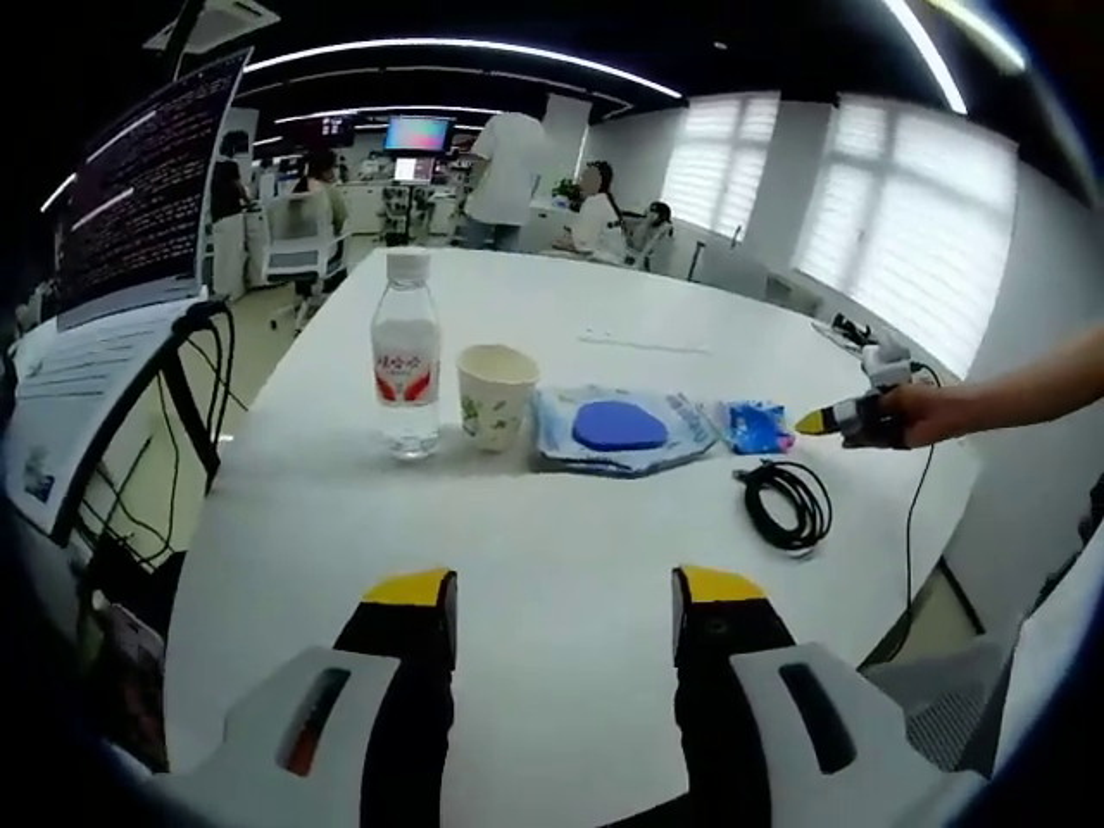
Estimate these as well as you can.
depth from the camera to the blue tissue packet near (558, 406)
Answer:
392 millimeters
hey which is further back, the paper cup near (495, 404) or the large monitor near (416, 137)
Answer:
The large monitor
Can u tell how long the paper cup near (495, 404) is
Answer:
96 millimeters
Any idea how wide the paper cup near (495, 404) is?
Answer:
57 millimeters
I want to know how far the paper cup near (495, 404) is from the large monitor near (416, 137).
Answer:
3300 millimeters
